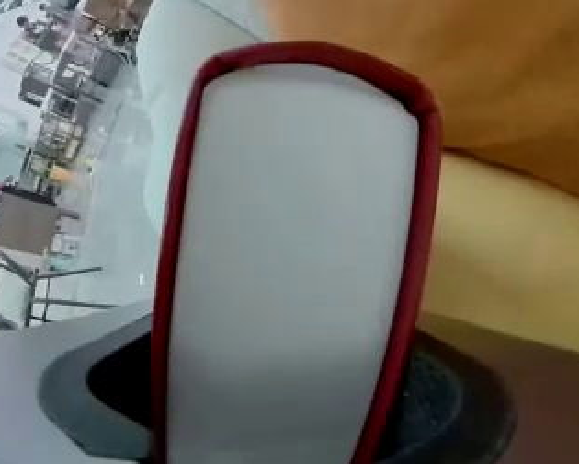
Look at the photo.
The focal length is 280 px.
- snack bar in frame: no
- book position in the image: <287, 277>
- depth at the surface at <158, 10>: 11 inches
